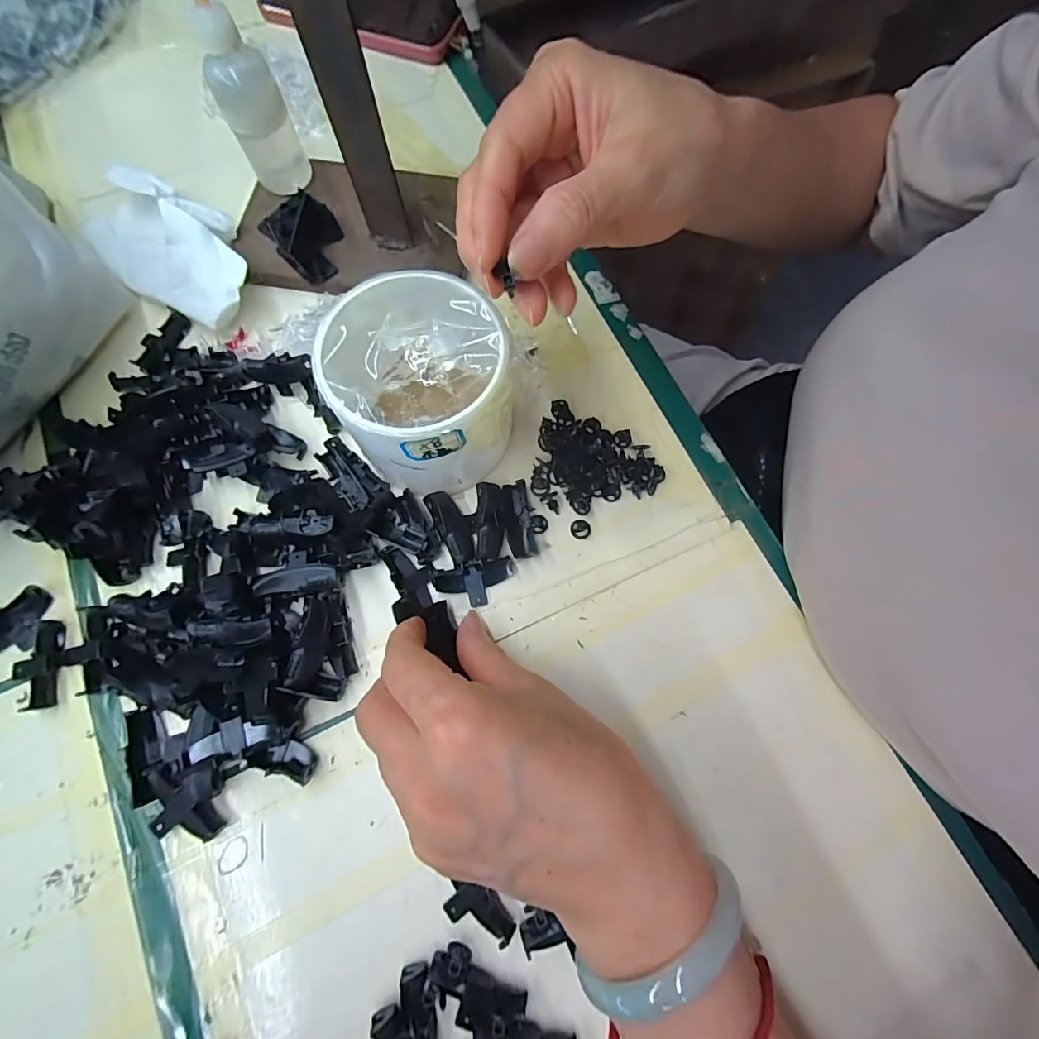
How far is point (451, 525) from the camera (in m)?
0.243
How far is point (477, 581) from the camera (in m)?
0.235
